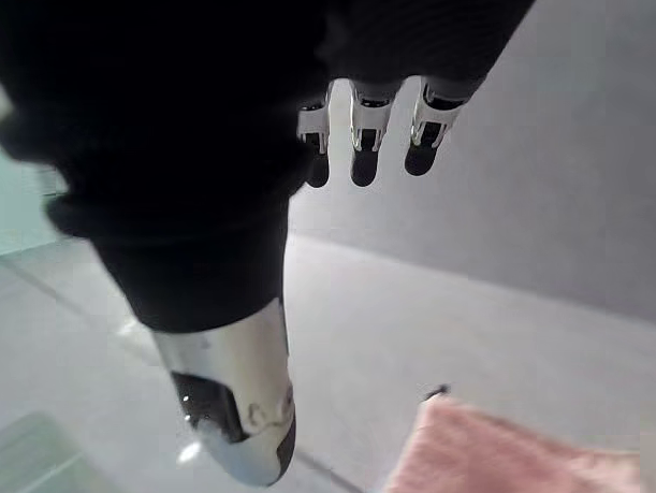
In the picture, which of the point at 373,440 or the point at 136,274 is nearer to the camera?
the point at 136,274

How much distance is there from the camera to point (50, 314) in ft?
3.171

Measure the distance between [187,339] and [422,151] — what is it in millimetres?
124

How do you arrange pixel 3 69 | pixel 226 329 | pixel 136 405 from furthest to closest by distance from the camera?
pixel 136 405
pixel 226 329
pixel 3 69

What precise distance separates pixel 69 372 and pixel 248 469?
0.885m

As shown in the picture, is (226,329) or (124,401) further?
(124,401)

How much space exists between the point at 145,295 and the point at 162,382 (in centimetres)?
79.3

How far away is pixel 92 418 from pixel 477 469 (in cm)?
75.0

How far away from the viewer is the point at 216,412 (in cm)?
11.6

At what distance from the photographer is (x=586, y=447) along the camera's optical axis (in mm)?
596

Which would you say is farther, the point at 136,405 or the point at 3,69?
the point at 136,405

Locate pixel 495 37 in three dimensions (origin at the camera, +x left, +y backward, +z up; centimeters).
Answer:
(-3.1, -6.3, 3.9)

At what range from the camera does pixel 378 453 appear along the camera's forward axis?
571mm

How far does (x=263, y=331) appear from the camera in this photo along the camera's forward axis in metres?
0.113

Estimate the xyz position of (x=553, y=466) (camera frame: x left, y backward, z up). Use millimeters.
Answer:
(-394, -556, -385)

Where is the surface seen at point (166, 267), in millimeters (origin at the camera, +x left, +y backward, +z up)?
(31, -61, -4)

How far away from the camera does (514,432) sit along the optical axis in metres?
0.626

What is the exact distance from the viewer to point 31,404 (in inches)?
26.48

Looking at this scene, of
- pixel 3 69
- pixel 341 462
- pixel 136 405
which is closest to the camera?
pixel 3 69

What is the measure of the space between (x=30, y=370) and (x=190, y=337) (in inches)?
38.68

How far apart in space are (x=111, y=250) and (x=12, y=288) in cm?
151.0

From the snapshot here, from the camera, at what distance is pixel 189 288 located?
0.063 m

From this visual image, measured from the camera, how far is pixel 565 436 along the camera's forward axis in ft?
2.033
